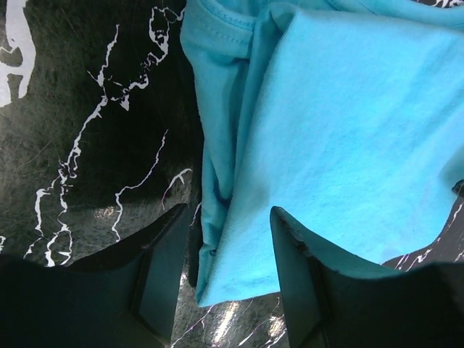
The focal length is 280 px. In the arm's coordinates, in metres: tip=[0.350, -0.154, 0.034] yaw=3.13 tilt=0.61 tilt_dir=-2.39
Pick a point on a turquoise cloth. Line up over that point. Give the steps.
Turquoise cloth: pixel (330, 99)
Where the gripper would land: (229, 213)
Gap right in the picture ≈ 0.053 m
Gap up in the picture ≈ 0.057 m
Picture right, in the arm's axes = (cos(yaw), sin(yaw)) = (cos(3.13), sin(3.13)) = (-1.000, 0.012)
Picture up, in the arm's axes = (-sin(yaw), cos(yaw)) = (-0.012, -1.000)
Move = gap right × picture right + gap up × picture up = 0.053 × (-1.000, 0.012) + 0.057 × (-0.012, -1.000) = (-0.054, -0.056) m
Target = tip + move = (0.350, -0.154) + (-0.054, -0.056) = (0.296, -0.210) m
Length of the move = √((-0.054)² + (-0.056)²) = 0.078 m
Lined up to begin with (within 0.02 m)? 0.078 ≥ 0.02, so no
